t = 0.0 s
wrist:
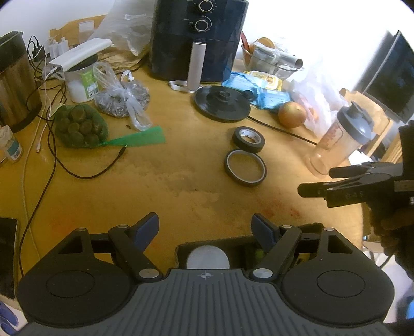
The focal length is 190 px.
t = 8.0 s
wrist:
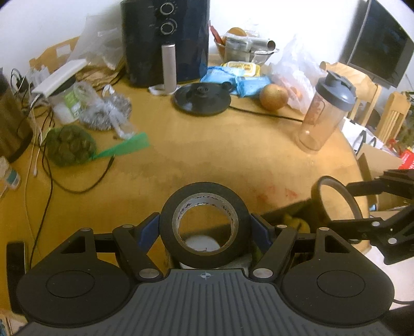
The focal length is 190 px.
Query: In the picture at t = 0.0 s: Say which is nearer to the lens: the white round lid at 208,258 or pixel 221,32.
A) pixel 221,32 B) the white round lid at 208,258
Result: B) the white round lid at 208,258
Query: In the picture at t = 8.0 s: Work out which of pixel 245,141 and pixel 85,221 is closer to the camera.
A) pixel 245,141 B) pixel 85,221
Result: B) pixel 85,221
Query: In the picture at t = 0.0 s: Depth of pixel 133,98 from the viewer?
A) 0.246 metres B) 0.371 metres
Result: B) 0.371 metres
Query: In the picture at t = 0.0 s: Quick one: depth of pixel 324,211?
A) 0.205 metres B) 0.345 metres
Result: B) 0.345 metres
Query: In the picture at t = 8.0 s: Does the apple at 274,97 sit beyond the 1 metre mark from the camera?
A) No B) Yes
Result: A) No
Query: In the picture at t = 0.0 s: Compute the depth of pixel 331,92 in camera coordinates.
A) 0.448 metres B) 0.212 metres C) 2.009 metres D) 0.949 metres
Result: A) 0.448 metres
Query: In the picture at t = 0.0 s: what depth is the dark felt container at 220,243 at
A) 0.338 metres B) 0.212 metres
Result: B) 0.212 metres
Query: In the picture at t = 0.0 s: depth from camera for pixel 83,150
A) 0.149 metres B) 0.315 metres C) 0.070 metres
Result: B) 0.315 metres
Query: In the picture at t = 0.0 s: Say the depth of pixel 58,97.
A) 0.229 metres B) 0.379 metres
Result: B) 0.379 metres
